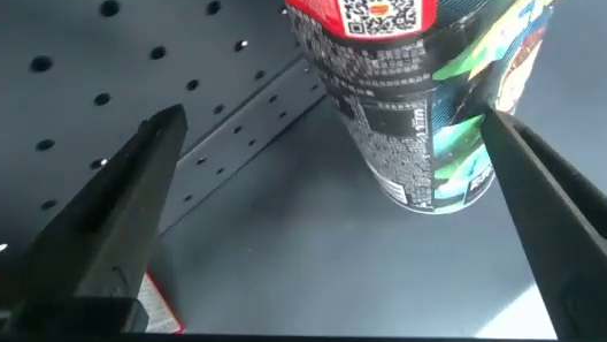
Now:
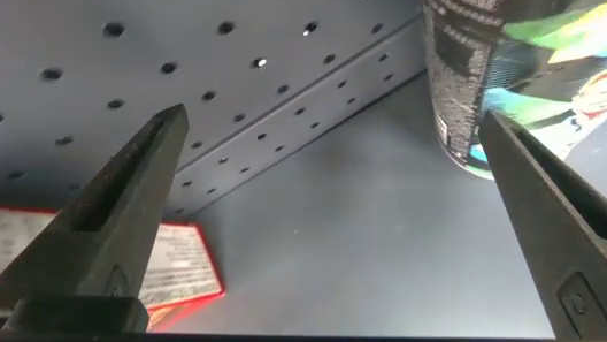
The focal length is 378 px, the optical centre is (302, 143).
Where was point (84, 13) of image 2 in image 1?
[7, 50]
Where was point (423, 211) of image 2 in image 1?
[367, 206]
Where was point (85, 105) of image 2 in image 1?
[11, 150]
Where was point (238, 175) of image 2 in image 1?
[183, 204]
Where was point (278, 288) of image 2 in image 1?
[241, 311]
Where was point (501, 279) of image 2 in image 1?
[445, 254]
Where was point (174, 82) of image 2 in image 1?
[108, 114]
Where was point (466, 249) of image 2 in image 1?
[411, 234]
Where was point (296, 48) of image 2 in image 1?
[228, 68]
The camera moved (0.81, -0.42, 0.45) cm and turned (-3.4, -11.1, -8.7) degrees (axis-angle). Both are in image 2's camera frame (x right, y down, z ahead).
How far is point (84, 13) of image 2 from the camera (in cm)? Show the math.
In image 1: (7, 50)
Lens distortion: small
Without the rotation = (7, 50) rotated by (3.4, 11.1, 8.7) degrees = (123, 4)
Parallax in x = 123 - 84 = 39 px
Pixels from centre = 123 - 302 = -179 px
Depth = (focal length * move right - pixels from centre * move ahead) / parallax = (378 * 0.81 - (-179) * 0.45) / 39 = (306.18 - (-80.55)) / 39 = 386.73 / 39 = 9.9 cm
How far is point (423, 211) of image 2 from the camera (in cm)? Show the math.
In image 1: (367, 206)
Lens distortion: small
Without the rotation = (367, 206) rotated by (3.4, 11.1, 8.7) degrees = (435, 201)
Parallax in x = 435 - 423 = 12 px
Pixels from centre = 435 - 302 = 133 px
Depth = (focal length * move right - pixels from centre * move ahead) / parallax = (378 * 0.81 - 133 * 0.45) / 12 = (306.18 - 59.85) / 12 = 246.33 / 12 = 20.5 cm
